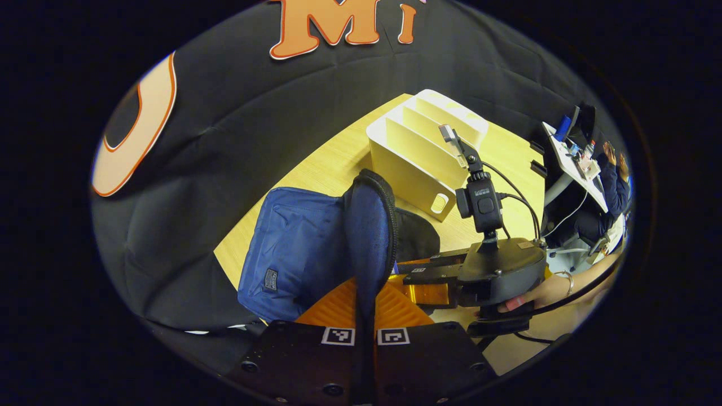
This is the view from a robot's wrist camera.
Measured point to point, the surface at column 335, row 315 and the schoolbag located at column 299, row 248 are 0.26 metres apart.
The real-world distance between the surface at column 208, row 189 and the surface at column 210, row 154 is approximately 0.09 metres.
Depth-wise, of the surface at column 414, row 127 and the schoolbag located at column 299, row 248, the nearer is the schoolbag located at column 299, row 248.
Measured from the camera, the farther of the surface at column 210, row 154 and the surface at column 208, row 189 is the surface at column 208, row 189.
